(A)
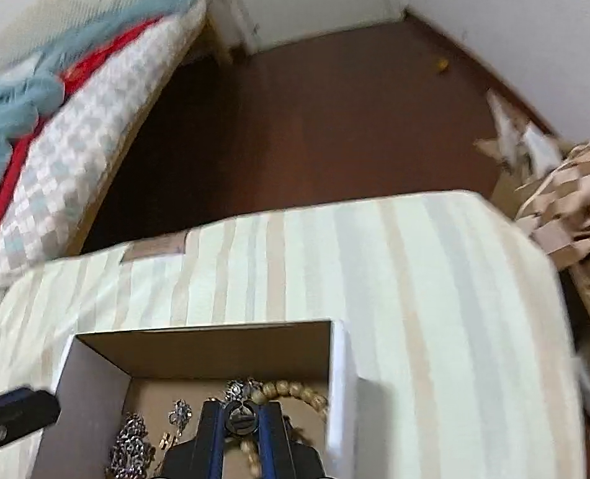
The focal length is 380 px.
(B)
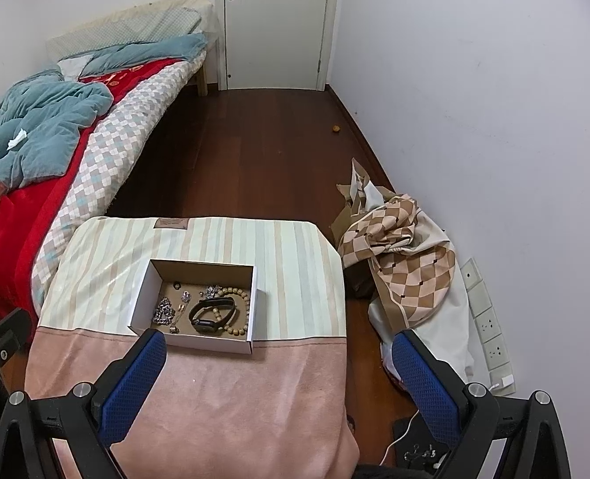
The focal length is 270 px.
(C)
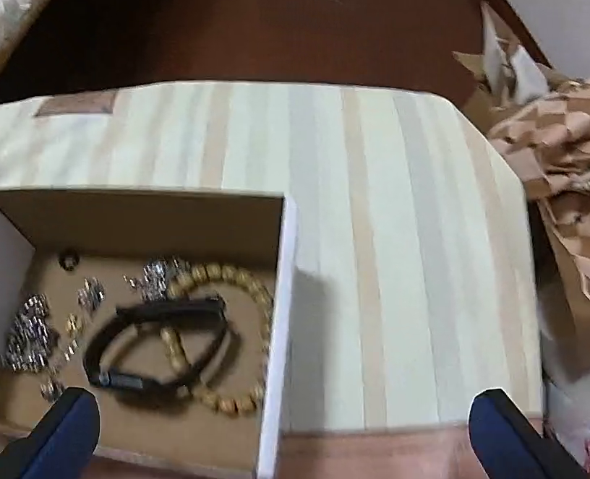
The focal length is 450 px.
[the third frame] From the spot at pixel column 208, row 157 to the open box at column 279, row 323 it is 16.8 centimetres.
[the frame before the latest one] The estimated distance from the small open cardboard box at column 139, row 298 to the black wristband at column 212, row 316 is 12.3 centimetres.
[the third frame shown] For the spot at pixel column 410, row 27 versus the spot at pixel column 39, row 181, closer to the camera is the spot at pixel column 39, row 181.
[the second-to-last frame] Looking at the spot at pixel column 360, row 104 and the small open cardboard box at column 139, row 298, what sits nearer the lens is the small open cardboard box at column 139, row 298.
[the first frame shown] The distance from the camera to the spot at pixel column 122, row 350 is 22.7 centimetres.
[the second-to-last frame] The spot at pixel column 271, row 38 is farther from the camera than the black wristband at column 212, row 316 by 134.5 centimetres.
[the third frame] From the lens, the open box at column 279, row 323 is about 16.6 centimetres away.
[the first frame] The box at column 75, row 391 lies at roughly 20.5 centimetres from the camera.
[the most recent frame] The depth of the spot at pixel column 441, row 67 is 103.1 centimetres.
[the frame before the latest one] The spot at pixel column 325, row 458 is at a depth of 29.1 centimetres.
